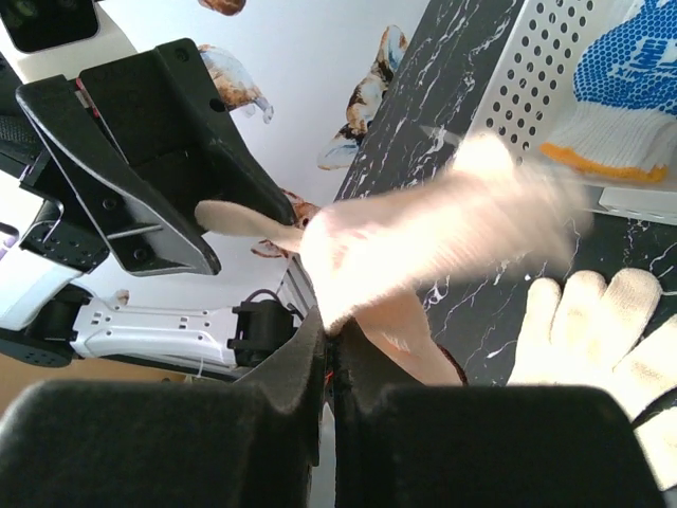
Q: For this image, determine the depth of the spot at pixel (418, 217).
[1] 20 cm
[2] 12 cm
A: [2]
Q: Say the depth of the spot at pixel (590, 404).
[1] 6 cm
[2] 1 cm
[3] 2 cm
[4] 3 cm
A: [4]
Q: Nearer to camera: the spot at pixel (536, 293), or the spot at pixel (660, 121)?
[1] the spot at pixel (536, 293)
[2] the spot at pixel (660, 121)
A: [2]
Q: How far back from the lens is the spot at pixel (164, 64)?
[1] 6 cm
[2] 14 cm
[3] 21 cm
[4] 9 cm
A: [3]
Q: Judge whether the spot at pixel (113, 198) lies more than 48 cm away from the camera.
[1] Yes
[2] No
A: [2]
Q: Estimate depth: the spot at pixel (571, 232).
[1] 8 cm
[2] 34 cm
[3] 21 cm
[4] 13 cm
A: [2]
